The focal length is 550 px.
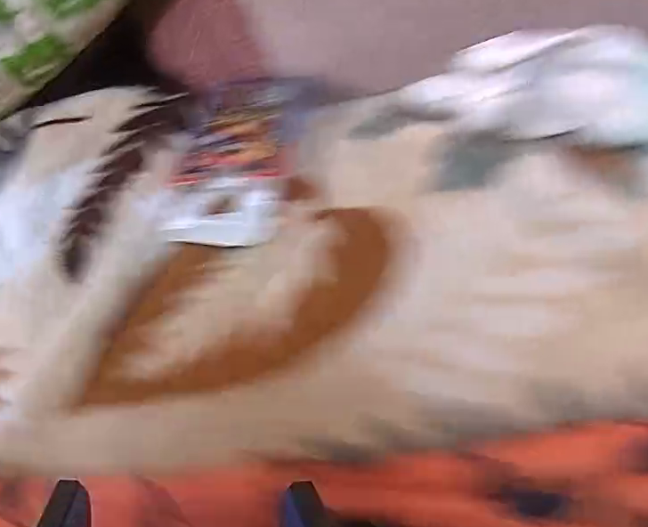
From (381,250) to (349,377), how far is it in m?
0.060

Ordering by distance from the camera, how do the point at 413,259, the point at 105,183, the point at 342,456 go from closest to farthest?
the point at 342,456
the point at 413,259
the point at 105,183

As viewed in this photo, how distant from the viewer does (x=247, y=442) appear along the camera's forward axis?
0.630 feet

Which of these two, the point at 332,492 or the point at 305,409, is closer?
the point at 332,492

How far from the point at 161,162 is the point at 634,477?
275 mm

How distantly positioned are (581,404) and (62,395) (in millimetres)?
218

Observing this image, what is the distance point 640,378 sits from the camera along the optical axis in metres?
0.171

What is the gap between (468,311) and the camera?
20.6cm

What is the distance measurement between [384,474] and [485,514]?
3.6 centimetres

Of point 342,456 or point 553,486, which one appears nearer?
point 553,486

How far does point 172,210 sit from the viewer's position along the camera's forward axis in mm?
279

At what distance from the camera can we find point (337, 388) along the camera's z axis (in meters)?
0.198

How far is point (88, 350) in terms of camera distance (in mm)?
239

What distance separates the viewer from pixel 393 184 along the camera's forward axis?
0.256m

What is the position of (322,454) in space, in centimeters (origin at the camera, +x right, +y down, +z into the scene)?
(0.1, 6.6, 18.3)

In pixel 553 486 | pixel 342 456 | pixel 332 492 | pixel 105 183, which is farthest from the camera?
pixel 105 183

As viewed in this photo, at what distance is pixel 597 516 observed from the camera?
130 millimetres

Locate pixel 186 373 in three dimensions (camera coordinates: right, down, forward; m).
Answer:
(-0.057, 0.046, 0.219)

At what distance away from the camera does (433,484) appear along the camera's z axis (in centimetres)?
15.0

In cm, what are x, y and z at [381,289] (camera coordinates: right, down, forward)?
(2.3, 1.0, 22.1)

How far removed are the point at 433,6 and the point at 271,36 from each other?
0.095 m

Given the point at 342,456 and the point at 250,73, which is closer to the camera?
the point at 342,456

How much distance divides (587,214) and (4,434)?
284 mm
